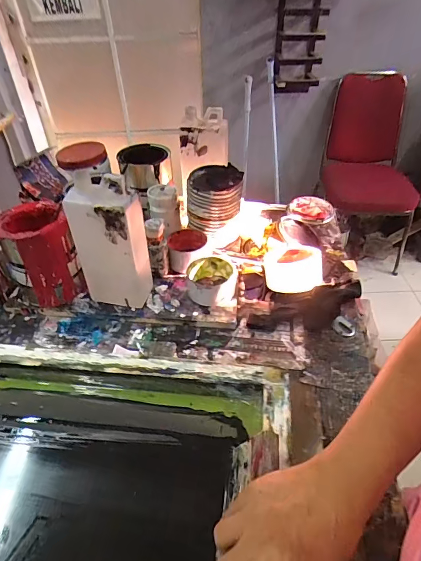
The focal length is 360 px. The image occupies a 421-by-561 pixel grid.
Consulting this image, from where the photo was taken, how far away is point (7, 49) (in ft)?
5.444

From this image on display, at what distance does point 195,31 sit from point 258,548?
160.3cm

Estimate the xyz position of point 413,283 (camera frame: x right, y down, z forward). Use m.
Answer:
(1.045, 0.013, 1.878)

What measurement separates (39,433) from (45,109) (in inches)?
78.33

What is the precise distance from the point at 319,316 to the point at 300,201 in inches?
13.85

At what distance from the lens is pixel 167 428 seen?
470mm

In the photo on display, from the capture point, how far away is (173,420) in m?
0.477

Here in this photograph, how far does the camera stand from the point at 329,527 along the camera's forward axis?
29.7 centimetres

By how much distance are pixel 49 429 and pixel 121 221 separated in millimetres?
288

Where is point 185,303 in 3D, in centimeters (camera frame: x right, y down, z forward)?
(-4.3, 4.0, 62.1)

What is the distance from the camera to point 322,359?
21.65 inches

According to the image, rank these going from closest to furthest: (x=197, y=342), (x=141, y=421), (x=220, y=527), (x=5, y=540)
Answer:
(x=220, y=527), (x=5, y=540), (x=141, y=421), (x=197, y=342)

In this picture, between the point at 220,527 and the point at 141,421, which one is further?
the point at 141,421

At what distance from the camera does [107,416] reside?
0.485 meters

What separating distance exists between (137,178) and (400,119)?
6.824ft

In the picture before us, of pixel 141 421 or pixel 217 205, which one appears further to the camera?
pixel 217 205

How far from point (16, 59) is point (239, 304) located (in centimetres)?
181.2

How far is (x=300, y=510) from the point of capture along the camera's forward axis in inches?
11.84

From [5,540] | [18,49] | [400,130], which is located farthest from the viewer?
[400,130]

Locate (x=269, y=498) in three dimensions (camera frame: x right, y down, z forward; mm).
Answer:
(50, 183, 306)

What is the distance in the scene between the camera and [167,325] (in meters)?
0.597

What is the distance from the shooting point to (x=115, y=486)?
1.388 ft

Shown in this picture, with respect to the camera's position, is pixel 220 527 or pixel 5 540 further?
pixel 5 540
